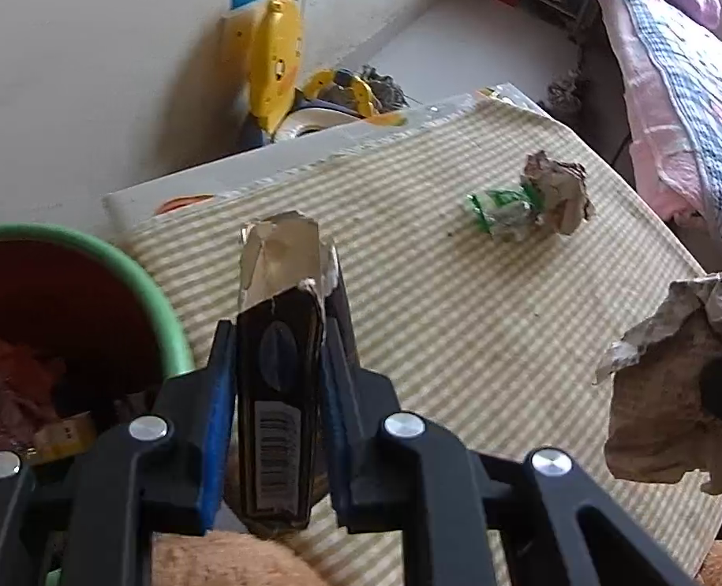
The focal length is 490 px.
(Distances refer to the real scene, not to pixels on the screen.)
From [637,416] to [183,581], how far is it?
19.7 centimetres

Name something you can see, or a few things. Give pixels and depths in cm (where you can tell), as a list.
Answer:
- table (480, 316): 36.7 cm
- bed (701, 111)
- newspaper wad (678, 373): 13.1 cm
- flattened dark carton (283, 389): 10.8 cm
- green wrapper (500, 206): 40.8 cm
- crumpled paper ball (559, 190): 41.4 cm

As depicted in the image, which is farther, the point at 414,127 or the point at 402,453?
the point at 414,127

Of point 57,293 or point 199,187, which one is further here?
point 199,187

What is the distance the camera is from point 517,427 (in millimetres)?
322

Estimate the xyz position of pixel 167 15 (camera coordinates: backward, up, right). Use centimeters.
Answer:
(-52.1, 36.0, -24.5)

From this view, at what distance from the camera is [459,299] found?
0.37 m

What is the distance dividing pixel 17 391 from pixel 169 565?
0.20 meters

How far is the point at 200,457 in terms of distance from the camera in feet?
0.25

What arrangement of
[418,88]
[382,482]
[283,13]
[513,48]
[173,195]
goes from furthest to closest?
[513,48]
[418,88]
[283,13]
[173,195]
[382,482]

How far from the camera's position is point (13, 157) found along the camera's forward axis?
423 millimetres

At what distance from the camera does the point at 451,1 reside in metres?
1.93

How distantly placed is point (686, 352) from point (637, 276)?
1.217ft

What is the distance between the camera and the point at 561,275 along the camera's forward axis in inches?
16.38

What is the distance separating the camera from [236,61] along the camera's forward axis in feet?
2.45

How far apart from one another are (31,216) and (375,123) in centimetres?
43.7

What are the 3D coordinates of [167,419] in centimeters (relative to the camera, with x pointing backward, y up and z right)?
(-8.1, -2.4, -3.4)

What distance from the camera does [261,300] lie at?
0.11m
